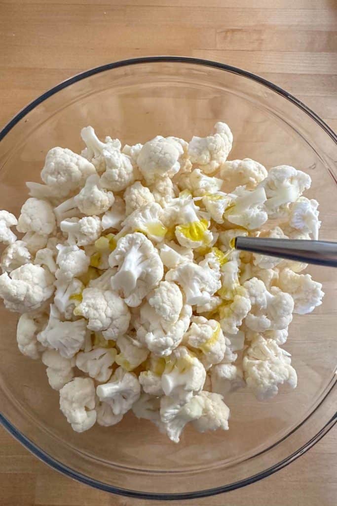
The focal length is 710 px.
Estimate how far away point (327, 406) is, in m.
0.50
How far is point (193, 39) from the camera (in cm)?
55.7
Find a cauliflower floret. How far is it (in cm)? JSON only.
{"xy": [135, 268], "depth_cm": 43.3}
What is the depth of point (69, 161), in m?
0.46
